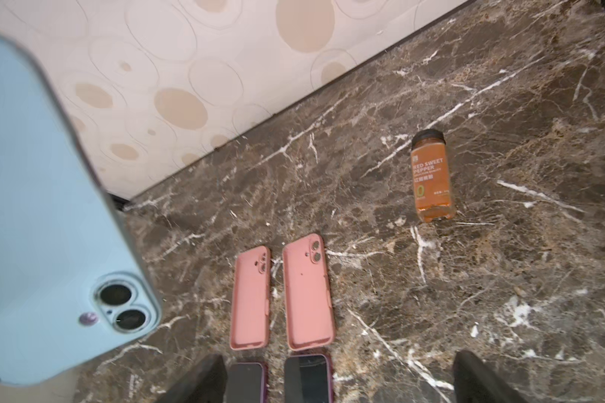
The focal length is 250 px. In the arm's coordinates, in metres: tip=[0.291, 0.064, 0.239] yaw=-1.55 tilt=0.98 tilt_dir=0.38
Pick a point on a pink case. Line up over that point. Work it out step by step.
Pink case: pixel (308, 301)
Going straight down, the gripper lands at: (434, 348)
Gap right in the image: about -0.166 m
Gap up in the image: about 0.058 m
Image right, in the arm's axes = (cos(yaw), sin(yaw)) = (cos(-1.55), sin(-1.55)) = (0.021, -1.000)
Image up, in the arm's axes = (-sin(yaw), cos(yaw)) = (1.000, 0.021)
Move = gap right * image right + gap up * image up = -0.166 * (0.021, -1.000) + 0.058 * (1.000, 0.021) = (0.055, 0.167) m
Goal = tip + move = (0.291, 0.064) + (0.055, 0.167) = (0.346, 0.231) m
Length of the move = sqrt(0.055^2 + 0.167^2) = 0.176 m
Lined up to begin with (within 0.02 m)? 0.176 >= 0.02, so no
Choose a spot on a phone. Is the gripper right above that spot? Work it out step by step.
Phone: pixel (308, 370)
Going straight down, the gripper lands at: (434, 348)
Gap right in the image: about -0.158 m
Gap up in the image: about -0.024 m
Image right, in the arm's axes = (cos(yaw), sin(yaw)) = (cos(-1.55), sin(-1.55)) = (0.021, -1.000)
Image up, in the arm's axes = (-sin(yaw), cos(yaw)) = (1.000, 0.021)
Move = gap right * image right + gap up * image up = -0.158 * (0.021, -1.000) + (-0.024) * (1.000, 0.021) = (-0.027, 0.157) m
Goal = tip + move = (0.291, 0.064) + (-0.027, 0.157) = (0.264, 0.221) m
Length of the move = sqrt((-0.027)^2 + 0.157^2) = 0.159 m
Lined up (within 0.02 m)? 0.159 >= 0.02, so no
